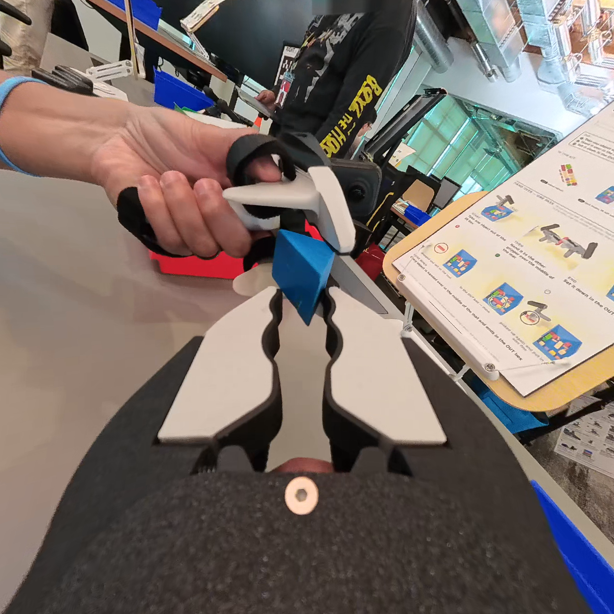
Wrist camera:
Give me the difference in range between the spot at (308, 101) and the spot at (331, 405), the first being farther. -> 0.980 metres
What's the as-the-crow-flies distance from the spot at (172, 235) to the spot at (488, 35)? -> 5.611 metres
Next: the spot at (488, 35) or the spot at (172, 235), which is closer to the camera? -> the spot at (172, 235)
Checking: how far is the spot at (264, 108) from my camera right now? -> 1.689 metres
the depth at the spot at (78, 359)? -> 0.245 metres
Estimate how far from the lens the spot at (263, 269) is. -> 0.180 metres
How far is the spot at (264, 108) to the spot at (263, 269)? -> 1.956 metres
